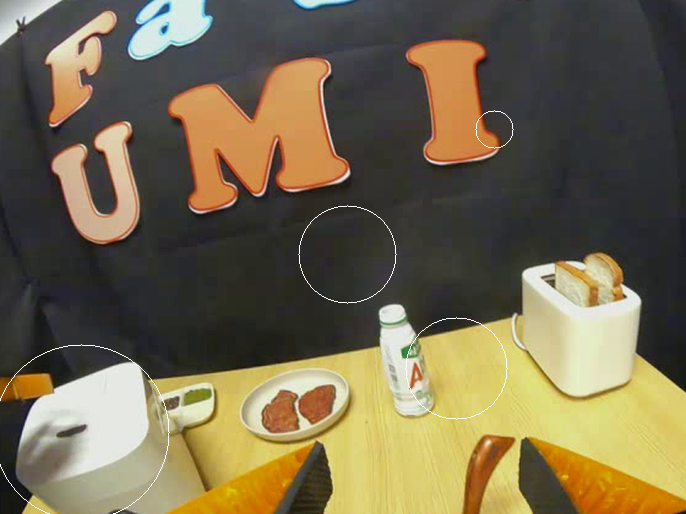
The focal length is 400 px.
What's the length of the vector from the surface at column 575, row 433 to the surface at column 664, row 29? 1.008 m
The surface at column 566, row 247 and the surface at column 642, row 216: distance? 0.228 m
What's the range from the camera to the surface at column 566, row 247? 0.791 m
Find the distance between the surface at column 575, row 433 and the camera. 0.398 m
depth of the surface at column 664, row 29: 0.533 m
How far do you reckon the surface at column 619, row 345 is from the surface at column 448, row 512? 0.336 m
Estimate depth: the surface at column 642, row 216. 0.734 m
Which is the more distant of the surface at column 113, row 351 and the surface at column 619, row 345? the surface at column 113, row 351
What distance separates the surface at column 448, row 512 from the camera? 0.344 m
